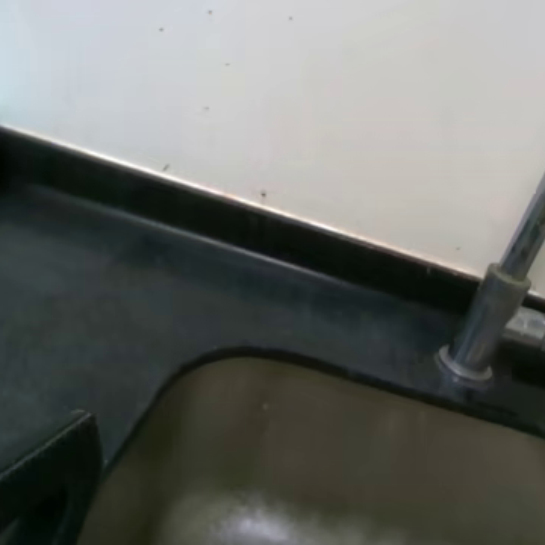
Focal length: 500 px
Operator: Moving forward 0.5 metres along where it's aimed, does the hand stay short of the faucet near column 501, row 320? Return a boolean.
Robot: False
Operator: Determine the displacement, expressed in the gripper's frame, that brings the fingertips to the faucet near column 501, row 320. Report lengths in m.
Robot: right by 0.127, down by 0.147, forward by 0.273
